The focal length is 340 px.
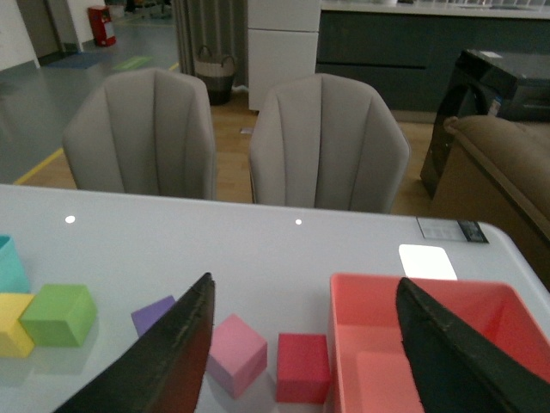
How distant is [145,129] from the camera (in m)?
1.010

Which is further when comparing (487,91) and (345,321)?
(487,91)

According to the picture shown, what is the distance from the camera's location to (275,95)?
38.04 inches

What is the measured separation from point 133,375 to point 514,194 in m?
1.289

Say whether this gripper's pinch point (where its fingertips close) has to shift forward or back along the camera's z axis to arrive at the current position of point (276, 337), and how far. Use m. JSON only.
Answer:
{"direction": "forward", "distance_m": 0.391}

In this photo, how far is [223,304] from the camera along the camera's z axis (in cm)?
53.7

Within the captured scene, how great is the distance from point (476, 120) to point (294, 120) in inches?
35.08

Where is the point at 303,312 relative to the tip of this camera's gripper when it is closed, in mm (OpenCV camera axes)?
(36, 135, 426)

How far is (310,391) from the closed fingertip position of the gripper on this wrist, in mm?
354

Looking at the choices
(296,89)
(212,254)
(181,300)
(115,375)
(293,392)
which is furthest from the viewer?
(296,89)

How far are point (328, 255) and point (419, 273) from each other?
0.167 metres

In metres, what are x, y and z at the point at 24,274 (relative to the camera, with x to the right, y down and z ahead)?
(-0.386, 0.098, 0.522)

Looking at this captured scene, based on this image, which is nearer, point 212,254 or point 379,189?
point 212,254

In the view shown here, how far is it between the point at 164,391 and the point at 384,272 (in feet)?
1.970

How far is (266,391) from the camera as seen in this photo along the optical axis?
16.96 inches

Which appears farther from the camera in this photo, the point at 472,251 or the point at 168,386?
the point at 472,251

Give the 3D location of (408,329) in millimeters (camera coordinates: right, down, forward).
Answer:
(35, 31, 89)

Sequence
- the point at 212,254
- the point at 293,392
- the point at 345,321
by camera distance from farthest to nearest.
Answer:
the point at 212,254 > the point at 345,321 > the point at 293,392

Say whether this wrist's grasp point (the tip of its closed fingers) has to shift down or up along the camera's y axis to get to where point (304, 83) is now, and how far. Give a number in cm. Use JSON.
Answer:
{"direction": "up", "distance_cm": 38.1}

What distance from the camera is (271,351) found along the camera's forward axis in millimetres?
474

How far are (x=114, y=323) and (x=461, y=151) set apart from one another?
1.509m

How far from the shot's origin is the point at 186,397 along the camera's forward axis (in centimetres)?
7.9

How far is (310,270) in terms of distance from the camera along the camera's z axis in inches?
24.07

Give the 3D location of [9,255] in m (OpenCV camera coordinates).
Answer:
(-0.380, 0.065, 0.484)

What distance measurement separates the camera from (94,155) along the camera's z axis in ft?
3.352

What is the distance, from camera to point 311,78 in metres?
0.972

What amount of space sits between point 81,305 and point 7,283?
0.123m
